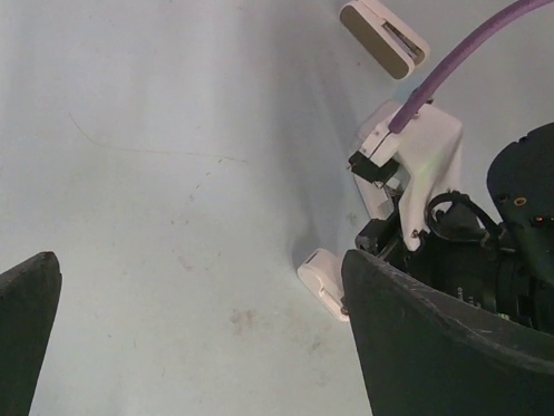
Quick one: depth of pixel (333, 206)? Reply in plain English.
Along the camera's viewing axis, pixel (333, 206) is 46.6 centimetres out.
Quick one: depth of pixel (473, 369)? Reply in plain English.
Along the camera's viewing axis, pixel (473, 369) is 8.3 centimetres out.
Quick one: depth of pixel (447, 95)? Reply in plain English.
Along the camera's viewing axis, pixel (447, 95) is 57.8 centimetres out.
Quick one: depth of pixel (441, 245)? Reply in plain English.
Along the camera's viewing axis, pixel (441, 245) is 30.1 centimetres out.
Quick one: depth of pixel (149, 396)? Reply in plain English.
Along the camera's viewing axis, pixel (149, 396) is 34.5 centimetres out.
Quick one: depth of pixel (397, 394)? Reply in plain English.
Along the camera's viewing axis, pixel (397, 394) is 11.3 centimetres out.
